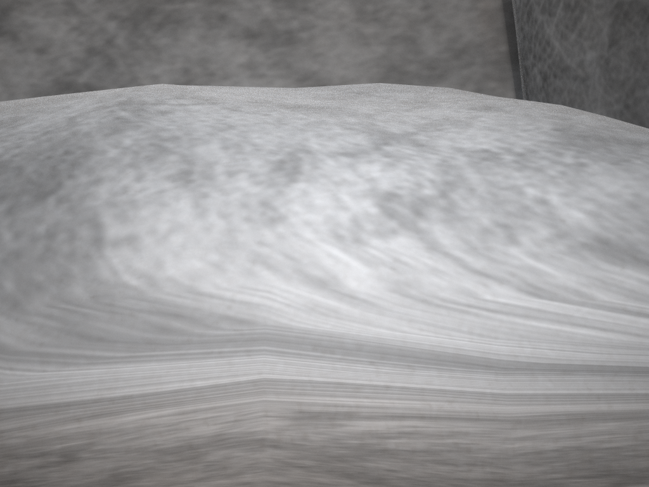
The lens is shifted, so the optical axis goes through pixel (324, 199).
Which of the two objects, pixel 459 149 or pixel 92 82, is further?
pixel 92 82

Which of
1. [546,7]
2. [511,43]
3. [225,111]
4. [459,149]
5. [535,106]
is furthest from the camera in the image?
[511,43]

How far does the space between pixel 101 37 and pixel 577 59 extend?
0.35 metres

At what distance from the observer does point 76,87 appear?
1.46 ft

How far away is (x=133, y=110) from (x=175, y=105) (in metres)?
0.02

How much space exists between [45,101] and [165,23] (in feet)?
0.69

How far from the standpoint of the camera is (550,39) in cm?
37

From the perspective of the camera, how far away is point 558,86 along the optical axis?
1.23ft

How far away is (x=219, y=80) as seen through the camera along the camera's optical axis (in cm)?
44

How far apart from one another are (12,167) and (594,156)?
0.63 ft

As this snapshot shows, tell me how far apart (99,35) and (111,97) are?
0.83 feet

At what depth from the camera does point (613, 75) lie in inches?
13.2

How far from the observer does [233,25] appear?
440mm

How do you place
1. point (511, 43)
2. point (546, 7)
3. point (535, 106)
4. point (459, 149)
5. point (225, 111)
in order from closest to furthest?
point (459, 149)
point (225, 111)
point (535, 106)
point (546, 7)
point (511, 43)

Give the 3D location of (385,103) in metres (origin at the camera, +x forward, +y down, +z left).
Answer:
(0.27, -0.05, -0.03)

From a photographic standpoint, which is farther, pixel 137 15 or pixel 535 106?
pixel 137 15

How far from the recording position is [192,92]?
25cm

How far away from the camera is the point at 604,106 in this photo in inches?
13.6

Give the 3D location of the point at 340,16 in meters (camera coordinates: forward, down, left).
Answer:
(0.44, -0.14, -0.01)

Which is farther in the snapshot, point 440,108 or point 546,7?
point 546,7

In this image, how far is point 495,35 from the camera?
17.0 inches

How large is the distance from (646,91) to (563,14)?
8cm

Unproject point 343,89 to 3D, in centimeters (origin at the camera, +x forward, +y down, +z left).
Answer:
(31, -6, -1)
